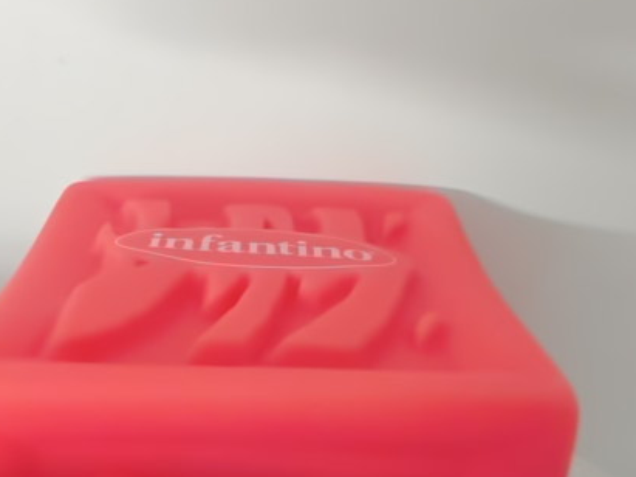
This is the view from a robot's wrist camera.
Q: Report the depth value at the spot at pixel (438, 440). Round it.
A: 0.07 meters
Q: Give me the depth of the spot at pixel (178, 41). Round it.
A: 0.10 meters
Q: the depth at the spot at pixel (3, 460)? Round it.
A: 0.07 meters
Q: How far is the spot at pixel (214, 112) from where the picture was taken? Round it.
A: 0.11 meters
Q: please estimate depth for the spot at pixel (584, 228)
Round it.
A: 0.12 meters
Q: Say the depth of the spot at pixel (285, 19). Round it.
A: 0.10 meters
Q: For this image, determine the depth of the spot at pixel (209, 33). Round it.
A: 0.10 meters
